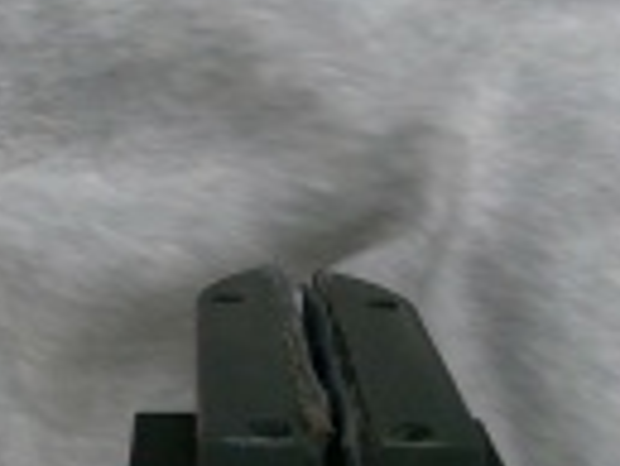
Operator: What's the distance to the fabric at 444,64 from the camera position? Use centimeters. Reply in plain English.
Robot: Around 19.9 cm.
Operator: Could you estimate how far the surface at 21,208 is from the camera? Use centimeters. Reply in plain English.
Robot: It's roughly 16.9 cm from the lens.
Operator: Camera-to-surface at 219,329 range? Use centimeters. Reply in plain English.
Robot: Somewhere near 10.1 cm.
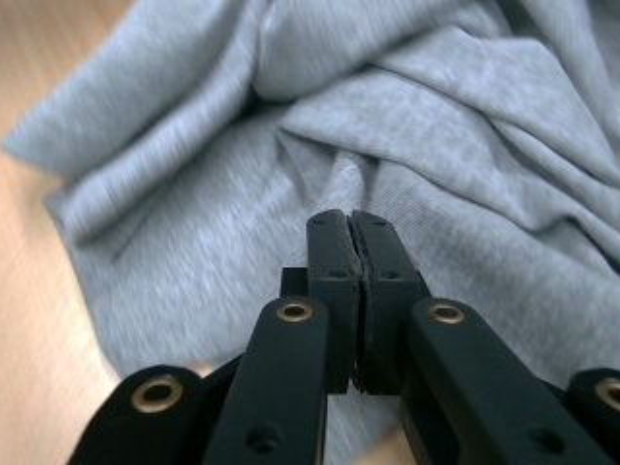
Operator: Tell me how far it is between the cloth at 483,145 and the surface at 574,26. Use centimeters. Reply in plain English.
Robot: Roughly 6.3 cm in a straight line.
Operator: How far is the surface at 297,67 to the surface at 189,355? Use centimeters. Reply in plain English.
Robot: approx 10.5 cm
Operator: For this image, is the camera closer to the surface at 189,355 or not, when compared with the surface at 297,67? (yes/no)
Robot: yes
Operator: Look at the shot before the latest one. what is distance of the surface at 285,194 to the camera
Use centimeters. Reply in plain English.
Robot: Estimated at 17.8 cm.
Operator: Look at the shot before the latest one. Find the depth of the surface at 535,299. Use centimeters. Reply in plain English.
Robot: 17.7 cm, roughly.
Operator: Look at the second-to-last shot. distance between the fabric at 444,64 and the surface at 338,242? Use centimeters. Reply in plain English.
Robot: 4.3 cm or so.
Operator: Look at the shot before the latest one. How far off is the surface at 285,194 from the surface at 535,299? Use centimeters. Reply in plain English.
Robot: It comes to 4.5 cm.
